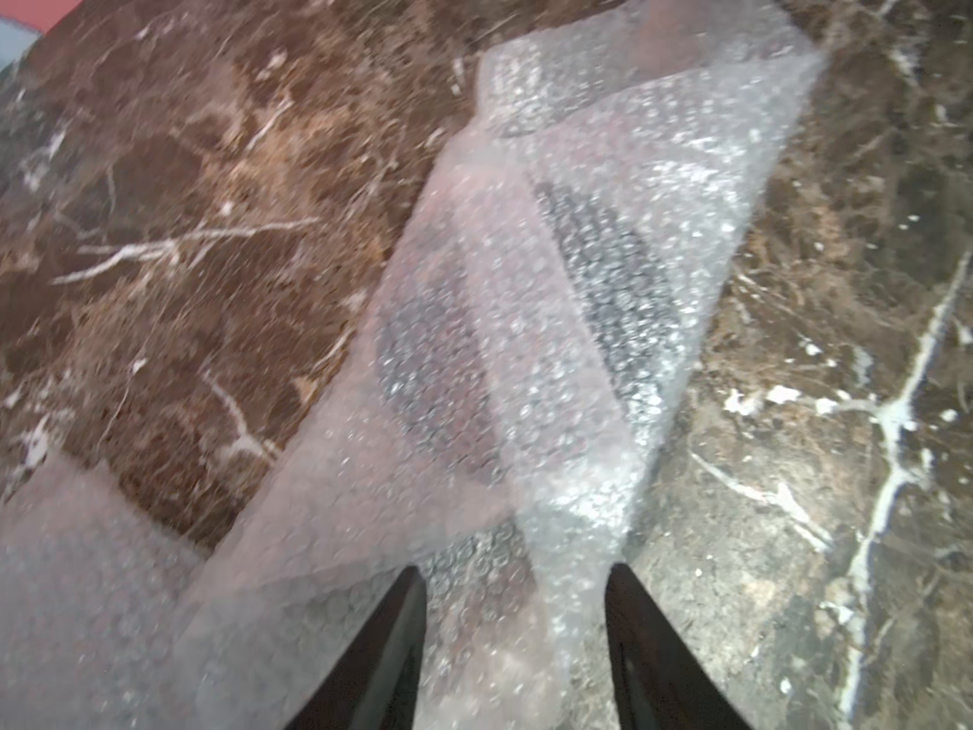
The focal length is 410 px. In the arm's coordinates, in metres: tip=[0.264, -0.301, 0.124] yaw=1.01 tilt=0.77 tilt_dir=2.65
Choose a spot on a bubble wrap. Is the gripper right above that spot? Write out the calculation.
Bubble wrap: pixel (468, 460)
Where the gripper would land: (528, 533)
Offset right in the image: about -0.030 m
Offset up in the image: about 0.033 m
Image right, in the arm's axes = (cos(yaw), sin(yaw)) = (cos(1.01), sin(1.01)) = (0.532, 0.847)
Image up, in the arm's axes = (-sin(yaw), cos(yaw)) = (-0.847, 0.532)
Move = offset right * image right + offset up * image up = -0.030 * (0.532, 0.847) + 0.033 * (-0.847, 0.532) = (-0.044, -0.008) m
Target = tip + move = (0.264, -0.301) + (-0.044, -0.008) = (0.220, -0.309) m
Distance to move = sqrt((-0.044)^2 + (-0.008)^2) = 0.045 m
Lined up (within 0.02 m)? 0.045 >= 0.02, so no
